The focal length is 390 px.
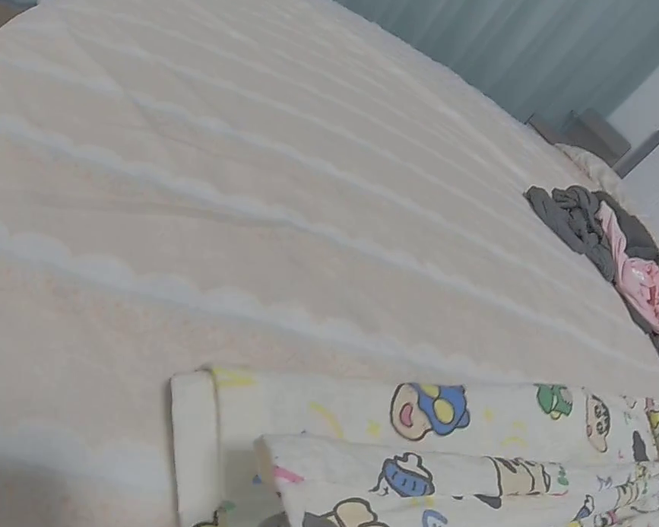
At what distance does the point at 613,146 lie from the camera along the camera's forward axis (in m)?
1.728

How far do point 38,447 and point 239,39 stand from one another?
457 millimetres

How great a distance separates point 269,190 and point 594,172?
1.640 m

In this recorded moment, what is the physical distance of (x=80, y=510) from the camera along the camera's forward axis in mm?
88

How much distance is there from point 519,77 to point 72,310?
78.05 inches

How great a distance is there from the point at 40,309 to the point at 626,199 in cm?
172.8

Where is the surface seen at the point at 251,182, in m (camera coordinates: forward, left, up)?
(0.244, 0.048, 0.051)

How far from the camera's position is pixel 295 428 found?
137 millimetres

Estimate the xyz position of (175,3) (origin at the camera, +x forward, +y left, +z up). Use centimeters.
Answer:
(42.5, 18.2, 32.7)

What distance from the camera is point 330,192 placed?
0.926 feet

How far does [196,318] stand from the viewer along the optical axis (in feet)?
0.519

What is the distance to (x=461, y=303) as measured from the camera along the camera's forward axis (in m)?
0.278

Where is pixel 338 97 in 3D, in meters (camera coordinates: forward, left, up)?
(0.437, -0.012, 0.188)

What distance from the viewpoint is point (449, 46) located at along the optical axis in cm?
149.2

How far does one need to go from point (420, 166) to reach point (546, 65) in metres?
1.692

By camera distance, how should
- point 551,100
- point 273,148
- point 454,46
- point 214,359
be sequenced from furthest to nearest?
point 551,100
point 454,46
point 273,148
point 214,359

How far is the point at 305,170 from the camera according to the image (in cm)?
28.6

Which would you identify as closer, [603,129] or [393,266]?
[393,266]

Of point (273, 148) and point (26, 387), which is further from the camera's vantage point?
point (273, 148)

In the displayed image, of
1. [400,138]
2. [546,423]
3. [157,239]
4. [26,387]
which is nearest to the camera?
[26,387]

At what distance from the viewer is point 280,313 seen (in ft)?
0.603

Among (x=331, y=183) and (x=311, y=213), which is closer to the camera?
(x=311, y=213)
